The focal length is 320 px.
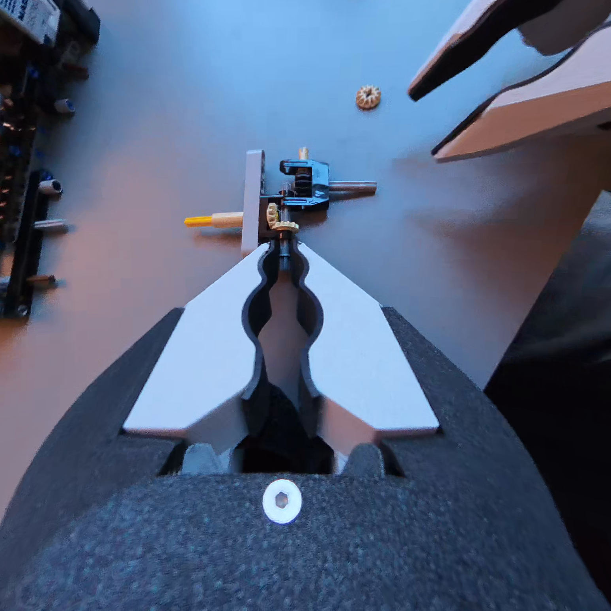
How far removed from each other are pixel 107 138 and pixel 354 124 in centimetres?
14.6

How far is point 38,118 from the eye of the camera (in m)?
0.183

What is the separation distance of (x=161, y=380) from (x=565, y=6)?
0.607 ft

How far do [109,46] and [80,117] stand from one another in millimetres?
55

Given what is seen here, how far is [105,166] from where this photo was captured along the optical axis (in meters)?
0.173

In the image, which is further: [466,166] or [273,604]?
[466,166]

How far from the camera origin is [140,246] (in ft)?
0.531

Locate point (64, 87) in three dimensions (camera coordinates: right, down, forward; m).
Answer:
(-0.158, -0.143, 0.187)

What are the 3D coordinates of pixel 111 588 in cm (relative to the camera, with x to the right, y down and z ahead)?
(-2.5, 3.6, 4.3)

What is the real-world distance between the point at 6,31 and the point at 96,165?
0.081 metres

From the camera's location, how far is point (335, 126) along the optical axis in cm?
16.1

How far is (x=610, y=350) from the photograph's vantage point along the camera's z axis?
0.802 ft

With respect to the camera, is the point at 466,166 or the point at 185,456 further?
the point at 466,166

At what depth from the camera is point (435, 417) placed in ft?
0.231

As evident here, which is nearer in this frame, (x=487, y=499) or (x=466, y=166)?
(x=487, y=499)

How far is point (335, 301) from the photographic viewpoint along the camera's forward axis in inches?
3.94

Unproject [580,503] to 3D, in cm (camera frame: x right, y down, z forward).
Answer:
(10.6, 7.6, 13.8)

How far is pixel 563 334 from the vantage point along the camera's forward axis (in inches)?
10.18

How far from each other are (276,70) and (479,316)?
168 mm

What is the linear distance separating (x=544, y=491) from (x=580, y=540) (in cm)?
11.9

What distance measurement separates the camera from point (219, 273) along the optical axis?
155 millimetres
